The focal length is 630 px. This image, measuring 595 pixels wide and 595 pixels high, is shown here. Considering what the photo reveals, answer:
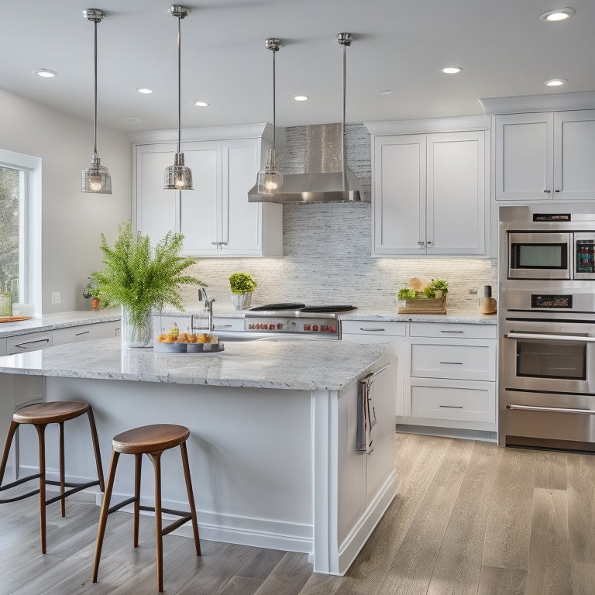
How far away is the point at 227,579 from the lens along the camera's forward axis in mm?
2629

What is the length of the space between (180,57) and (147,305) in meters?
1.49

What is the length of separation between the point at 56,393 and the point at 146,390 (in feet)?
1.83

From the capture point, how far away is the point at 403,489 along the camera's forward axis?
12.3 feet

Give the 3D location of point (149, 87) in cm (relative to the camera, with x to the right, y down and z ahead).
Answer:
(-106, -149, 450)

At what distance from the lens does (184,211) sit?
5910mm

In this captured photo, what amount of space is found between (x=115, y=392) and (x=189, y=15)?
6.42ft

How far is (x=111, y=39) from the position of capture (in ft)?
11.6

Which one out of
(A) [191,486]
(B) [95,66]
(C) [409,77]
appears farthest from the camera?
(C) [409,77]

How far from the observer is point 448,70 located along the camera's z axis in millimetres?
4090

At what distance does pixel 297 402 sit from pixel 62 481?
1.32 metres

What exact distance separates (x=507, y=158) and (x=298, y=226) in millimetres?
2027

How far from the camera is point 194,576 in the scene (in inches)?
104

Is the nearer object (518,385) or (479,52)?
(479,52)

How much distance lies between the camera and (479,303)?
18.0 feet

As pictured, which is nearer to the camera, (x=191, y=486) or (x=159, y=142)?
(x=191, y=486)

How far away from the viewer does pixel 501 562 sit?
281 cm

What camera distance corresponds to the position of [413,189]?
17.5 feet

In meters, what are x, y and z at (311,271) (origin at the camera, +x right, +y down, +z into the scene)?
(0.13, -0.25, 5.99)

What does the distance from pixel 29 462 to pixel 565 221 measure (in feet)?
12.6

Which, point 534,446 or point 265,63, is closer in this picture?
point 265,63

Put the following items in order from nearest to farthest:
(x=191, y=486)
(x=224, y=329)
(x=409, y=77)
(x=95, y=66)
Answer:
(x=191, y=486) → (x=95, y=66) → (x=409, y=77) → (x=224, y=329)

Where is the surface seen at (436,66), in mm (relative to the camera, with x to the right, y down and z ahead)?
(881, -1466, 4008)
